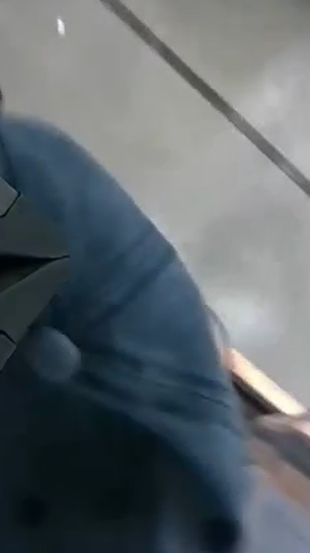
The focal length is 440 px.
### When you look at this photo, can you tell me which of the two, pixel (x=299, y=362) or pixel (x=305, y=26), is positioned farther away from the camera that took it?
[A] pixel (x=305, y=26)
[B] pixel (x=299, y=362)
[A]

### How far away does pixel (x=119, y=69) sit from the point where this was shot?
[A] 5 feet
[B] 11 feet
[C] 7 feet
[A]

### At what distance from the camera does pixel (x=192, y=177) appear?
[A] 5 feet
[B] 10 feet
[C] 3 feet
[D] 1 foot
[A]

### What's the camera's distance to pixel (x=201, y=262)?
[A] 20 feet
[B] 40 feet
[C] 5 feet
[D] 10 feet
[C]

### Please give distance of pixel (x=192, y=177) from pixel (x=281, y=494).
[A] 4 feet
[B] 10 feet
[A]

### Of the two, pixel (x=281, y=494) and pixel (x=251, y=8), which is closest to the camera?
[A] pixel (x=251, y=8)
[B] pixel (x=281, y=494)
[B]

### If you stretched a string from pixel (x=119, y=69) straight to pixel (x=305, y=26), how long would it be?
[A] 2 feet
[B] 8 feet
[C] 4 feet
[C]

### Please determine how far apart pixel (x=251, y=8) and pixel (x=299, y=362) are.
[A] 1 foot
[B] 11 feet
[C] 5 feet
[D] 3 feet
[C]

